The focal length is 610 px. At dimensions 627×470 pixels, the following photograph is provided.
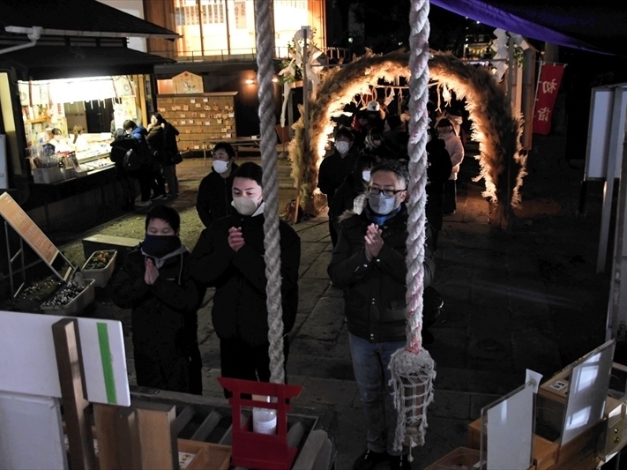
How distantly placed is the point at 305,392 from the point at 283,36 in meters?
15.4

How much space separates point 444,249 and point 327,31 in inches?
597

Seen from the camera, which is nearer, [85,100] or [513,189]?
[513,189]

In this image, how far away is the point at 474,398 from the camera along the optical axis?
15.8 ft

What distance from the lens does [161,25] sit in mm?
18230

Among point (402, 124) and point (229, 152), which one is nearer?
point (229, 152)

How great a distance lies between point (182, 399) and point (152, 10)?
17.8 meters

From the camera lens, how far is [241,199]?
3535 millimetres

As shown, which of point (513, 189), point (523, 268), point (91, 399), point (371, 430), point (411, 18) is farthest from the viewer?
point (513, 189)

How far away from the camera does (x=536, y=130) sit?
11.7 meters

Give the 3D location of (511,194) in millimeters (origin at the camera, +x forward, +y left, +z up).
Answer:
(9580, -3106, 635)

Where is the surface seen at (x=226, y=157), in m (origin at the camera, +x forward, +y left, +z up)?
(6.30, 0.91, 0.81)

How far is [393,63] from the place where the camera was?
970cm

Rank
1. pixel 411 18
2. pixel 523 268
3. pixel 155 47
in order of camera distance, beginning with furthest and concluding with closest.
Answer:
pixel 155 47
pixel 523 268
pixel 411 18

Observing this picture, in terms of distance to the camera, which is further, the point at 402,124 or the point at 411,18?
the point at 402,124

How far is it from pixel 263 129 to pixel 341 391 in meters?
3.35

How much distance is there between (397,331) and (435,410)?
1523mm

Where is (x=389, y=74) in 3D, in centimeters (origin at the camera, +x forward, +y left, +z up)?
(990, -123, 261)

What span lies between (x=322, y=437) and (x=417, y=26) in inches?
54.7

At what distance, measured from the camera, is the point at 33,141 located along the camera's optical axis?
405 inches

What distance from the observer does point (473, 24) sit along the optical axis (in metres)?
24.8

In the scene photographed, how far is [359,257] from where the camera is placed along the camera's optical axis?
329 centimetres

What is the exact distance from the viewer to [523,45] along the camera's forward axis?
34.1ft
